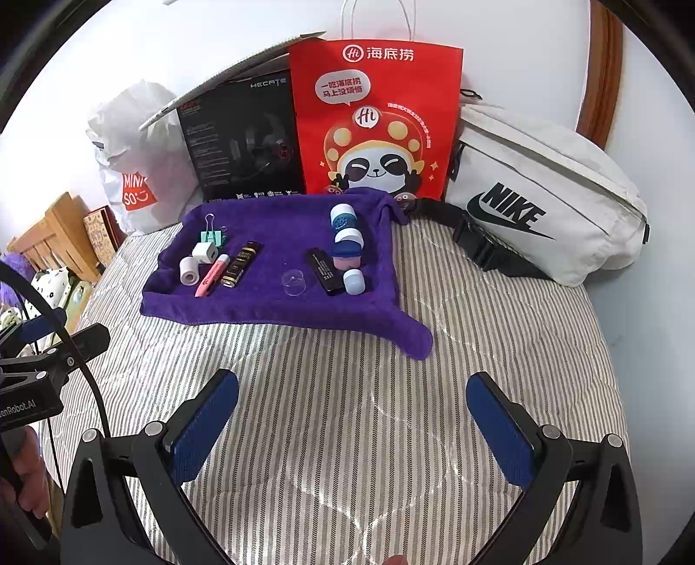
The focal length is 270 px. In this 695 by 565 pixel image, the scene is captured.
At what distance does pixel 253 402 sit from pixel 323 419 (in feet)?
0.240

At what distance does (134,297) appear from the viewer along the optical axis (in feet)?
1.091

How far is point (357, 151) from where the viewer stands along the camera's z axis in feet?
1.152

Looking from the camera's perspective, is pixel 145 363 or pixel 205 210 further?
pixel 205 210

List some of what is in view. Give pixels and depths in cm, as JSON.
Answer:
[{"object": "purple towel", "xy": [260, 304], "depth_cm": 27.0}]

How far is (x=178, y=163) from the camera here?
1.188ft

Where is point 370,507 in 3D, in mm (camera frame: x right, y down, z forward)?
(15, 183, 177)

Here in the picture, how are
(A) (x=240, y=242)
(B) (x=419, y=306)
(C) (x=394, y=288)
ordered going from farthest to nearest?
(A) (x=240, y=242) > (B) (x=419, y=306) > (C) (x=394, y=288)

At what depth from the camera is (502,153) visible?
0.288 m

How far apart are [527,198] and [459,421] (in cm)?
29.1

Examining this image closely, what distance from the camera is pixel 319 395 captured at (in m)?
0.246

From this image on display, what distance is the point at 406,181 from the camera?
1.270 ft

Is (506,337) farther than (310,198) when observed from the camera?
No

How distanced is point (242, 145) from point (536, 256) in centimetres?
48.6

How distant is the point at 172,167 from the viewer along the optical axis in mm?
354

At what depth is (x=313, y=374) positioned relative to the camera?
26.0 centimetres

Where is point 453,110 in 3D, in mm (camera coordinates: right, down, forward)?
(139, -256, 287)

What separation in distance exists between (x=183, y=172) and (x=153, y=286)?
0.762 ft
